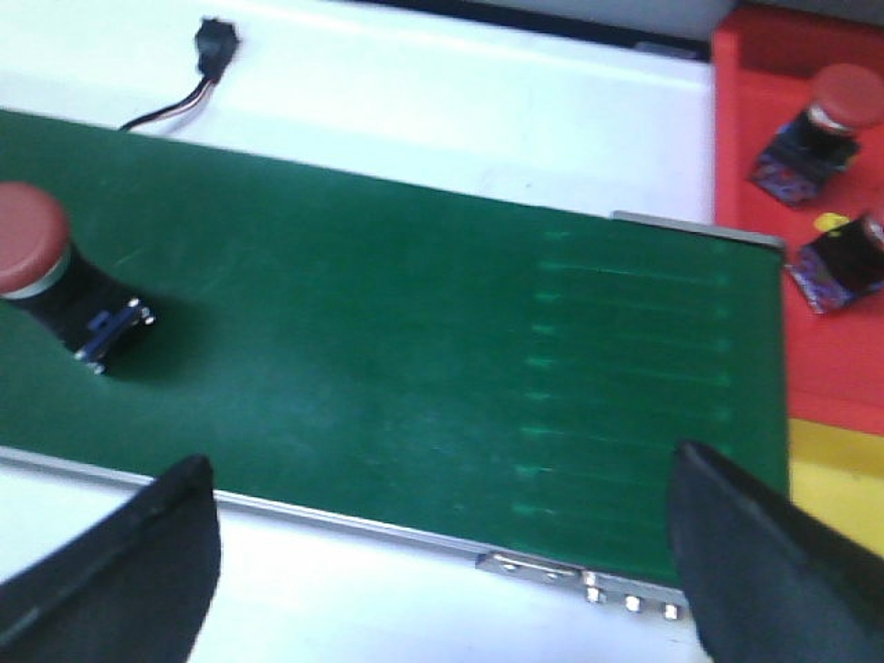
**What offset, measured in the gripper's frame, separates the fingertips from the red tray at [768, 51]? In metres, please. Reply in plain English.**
0.193 m to the right, 0.075 m up and 0.345 m forward, relative to the hand.

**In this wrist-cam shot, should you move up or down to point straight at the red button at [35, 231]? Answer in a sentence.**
Head up to aim at the red button at [35, 231].

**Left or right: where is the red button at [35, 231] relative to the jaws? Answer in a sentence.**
I'm going with left.

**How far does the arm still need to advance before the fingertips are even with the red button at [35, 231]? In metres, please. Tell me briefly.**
Around 0.105 m to go.

